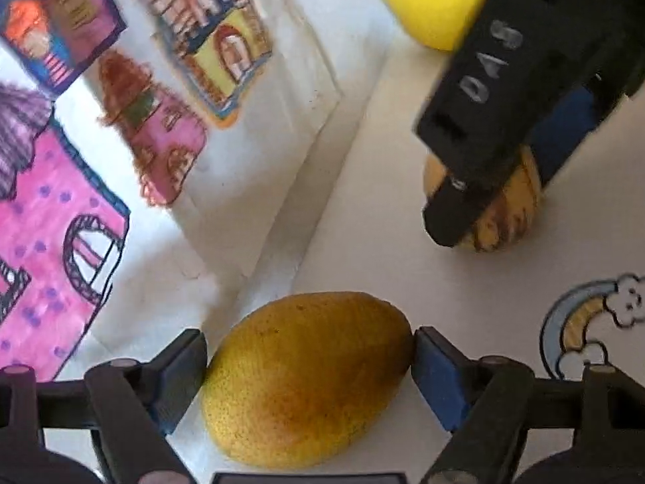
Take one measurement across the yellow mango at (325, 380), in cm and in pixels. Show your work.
Real span ≈ 5.6 cm
Endpoints: (204, 380), (402, 380)
Apparent span = 402 − 204 = 198 px
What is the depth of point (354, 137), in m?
0.317
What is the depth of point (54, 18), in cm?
13.7
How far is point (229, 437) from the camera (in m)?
0.125
